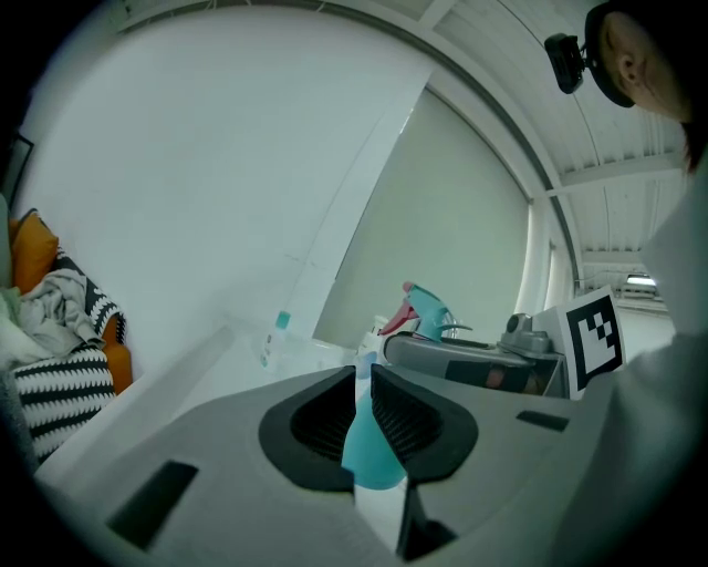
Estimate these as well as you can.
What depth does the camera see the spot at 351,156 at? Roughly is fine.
About 18 in from the camera.
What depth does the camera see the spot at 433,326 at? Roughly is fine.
About 6 in from the camera.
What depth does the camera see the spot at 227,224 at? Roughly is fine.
About 14 in from the camera.
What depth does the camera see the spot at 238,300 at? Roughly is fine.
About 15 in from the camera.
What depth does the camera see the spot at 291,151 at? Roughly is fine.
About 16 in from the camera.
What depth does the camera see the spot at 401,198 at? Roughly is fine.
About 28 in from the camera.
